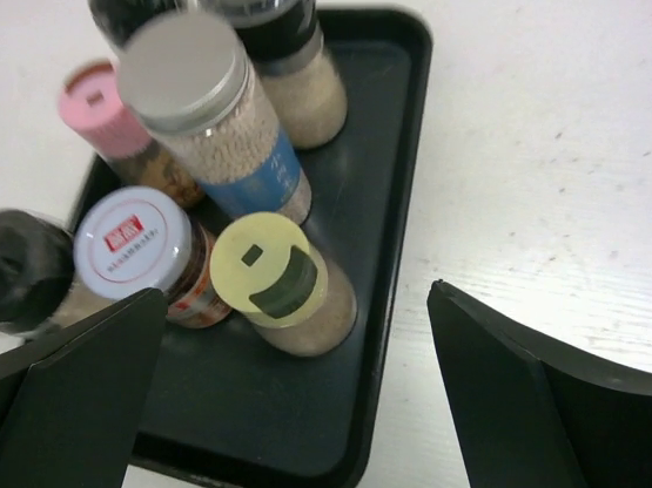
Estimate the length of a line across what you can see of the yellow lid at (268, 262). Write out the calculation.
Physical size ≈ 4.4 cm
Edge pixels: (219, 293), (307, 239)
Size in pixels = √((307 − 219)² + (293 − 239)²) = 103 px
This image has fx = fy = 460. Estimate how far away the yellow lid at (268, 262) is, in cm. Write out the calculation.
Distance = focal length × physical size / size in pixels = 460 × 4.4 / 103 = 19.7 cm
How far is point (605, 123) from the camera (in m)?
0.303
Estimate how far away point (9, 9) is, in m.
0.476
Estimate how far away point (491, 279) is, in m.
0.284
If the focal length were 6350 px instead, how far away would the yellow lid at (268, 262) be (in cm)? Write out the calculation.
Distance = focal length × physical size / size in pixels = 6350 × 4.4 / 103 = 271.3 cm
